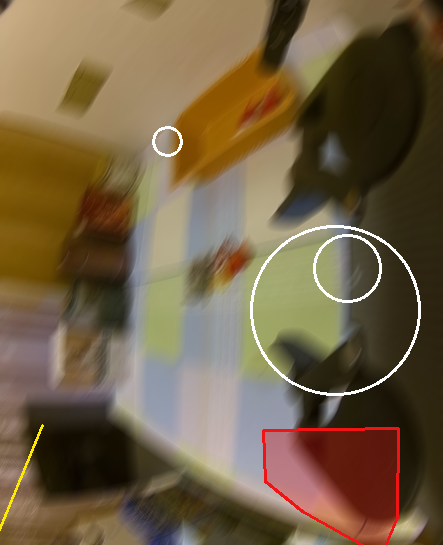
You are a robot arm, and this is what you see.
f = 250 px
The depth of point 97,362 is 54 centimetres.
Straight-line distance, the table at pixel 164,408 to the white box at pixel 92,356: 21 centimetres.
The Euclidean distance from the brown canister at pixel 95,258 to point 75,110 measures 46 centimetres.
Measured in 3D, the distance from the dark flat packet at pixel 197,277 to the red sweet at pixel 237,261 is 8 centimetres.
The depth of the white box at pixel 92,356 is 54 centimetres.
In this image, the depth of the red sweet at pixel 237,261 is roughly 38 centimetres.
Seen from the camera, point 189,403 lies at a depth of 42 centimetres.
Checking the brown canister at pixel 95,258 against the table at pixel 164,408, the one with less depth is the table.
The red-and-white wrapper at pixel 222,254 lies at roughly 40 centimetres from the camera.
